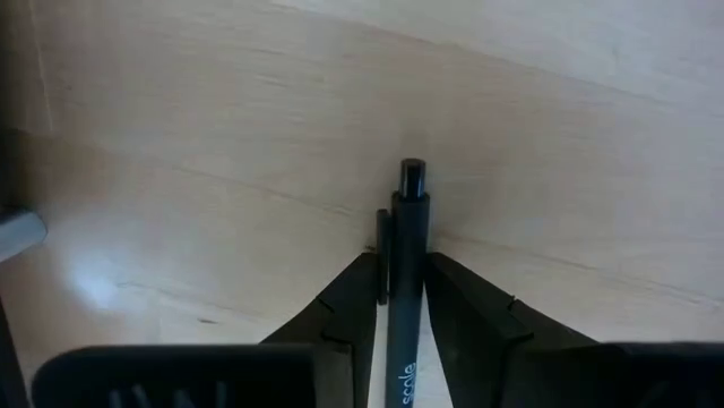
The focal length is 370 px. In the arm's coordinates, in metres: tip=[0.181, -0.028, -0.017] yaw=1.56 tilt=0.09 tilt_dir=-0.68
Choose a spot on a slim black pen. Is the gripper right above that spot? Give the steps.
Slim black pen: at (407, 285)
Going straight down, the gripper lands at: (398, 271)
Offset right in the picture ~ 0.002 m
Offset up in the picture ~ 0.001 m
Picture right, in the arm's axes = (cos(yaw), sin(yaw)) = (cos(1.56), sin(1.56)) = (0.011, 1.000)
Picture up, in the arm's axes = (-sin(yaw), cos(yaw)) = (-1.000, 0.011)
Move = offset right * picture right + offset up * picture up = 0.002 * (0.011, 1.000) + 0.001 * (-1.000, 0.011) = (-0.001, 0.002) m
New position = tip + move = (0.181, -0.028) + (-0.001, 0.002) = (0.180, -0.026) m
Length of the move = sqrt((-0.001)**2 + 0.002**2) = 0.002 m
Lined up (within 0.02 m)? 0.002 < 0.02, so yes
